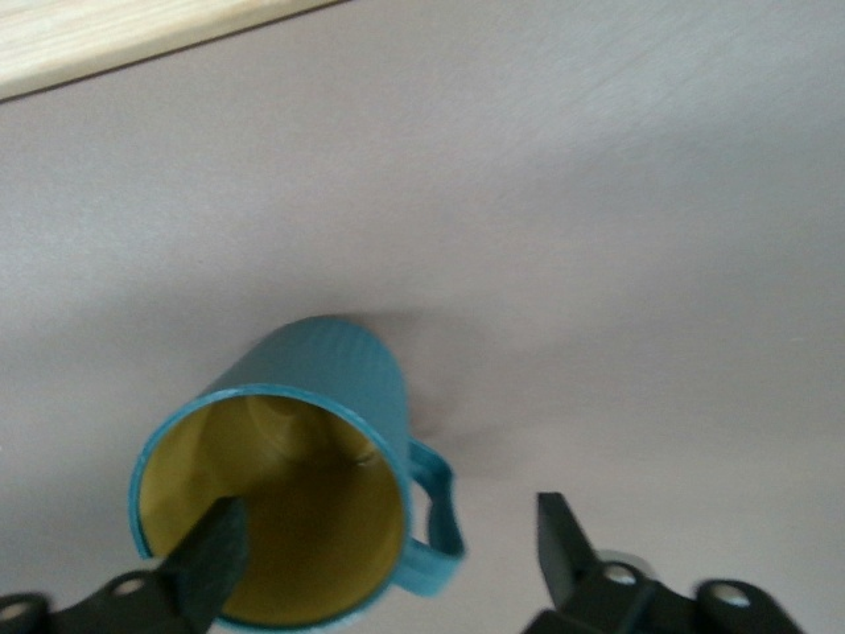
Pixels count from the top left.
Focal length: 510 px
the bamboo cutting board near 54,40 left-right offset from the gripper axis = 13.8 centimeters left
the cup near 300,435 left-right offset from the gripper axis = 4.4 centimeters left
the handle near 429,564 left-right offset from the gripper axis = 1.2 centimeters right
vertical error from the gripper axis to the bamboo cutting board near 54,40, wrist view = 16.6 centimeters up
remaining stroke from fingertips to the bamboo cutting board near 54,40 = 6.1 centimeters
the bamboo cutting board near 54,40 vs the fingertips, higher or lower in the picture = higher
